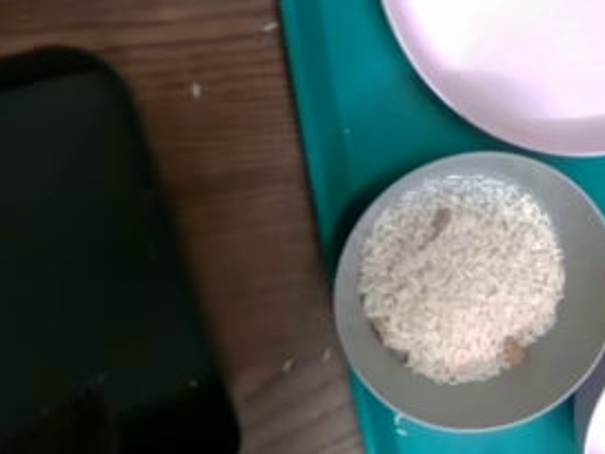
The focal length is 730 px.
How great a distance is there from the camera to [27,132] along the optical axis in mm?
325

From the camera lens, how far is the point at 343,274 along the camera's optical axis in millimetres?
310

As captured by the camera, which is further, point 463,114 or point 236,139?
point 236,139

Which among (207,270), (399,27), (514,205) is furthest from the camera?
(207,270)

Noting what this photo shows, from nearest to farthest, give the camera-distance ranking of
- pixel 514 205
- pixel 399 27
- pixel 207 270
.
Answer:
pixel 399 27, pixel 514 205, pixel 207 270

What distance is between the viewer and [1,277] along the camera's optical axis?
338 mm

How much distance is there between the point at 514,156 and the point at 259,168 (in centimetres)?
11.3

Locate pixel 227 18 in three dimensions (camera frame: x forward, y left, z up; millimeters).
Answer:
(315, 31, 89)

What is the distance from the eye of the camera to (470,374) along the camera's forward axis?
329 mm

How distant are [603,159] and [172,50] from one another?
20.1 centimetres

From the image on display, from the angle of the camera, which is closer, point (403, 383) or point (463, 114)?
point (463, 114)

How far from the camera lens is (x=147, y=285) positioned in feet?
1.11

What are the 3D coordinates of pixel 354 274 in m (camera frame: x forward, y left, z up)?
(0.321, -0.024, -0.021)

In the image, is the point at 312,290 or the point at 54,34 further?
the point at 312,290

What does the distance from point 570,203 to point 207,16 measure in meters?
0.17

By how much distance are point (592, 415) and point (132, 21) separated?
0.852 ft

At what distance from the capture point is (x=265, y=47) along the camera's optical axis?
317 millimetres

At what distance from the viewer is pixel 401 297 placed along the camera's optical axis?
12.74 inches

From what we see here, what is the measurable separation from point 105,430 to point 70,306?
0.25 metres

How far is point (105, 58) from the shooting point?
1.047 ft

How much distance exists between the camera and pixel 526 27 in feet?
1.00

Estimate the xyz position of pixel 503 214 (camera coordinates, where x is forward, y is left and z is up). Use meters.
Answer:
(0.317, -0.091, 0.005)

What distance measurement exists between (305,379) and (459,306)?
0.269 feet
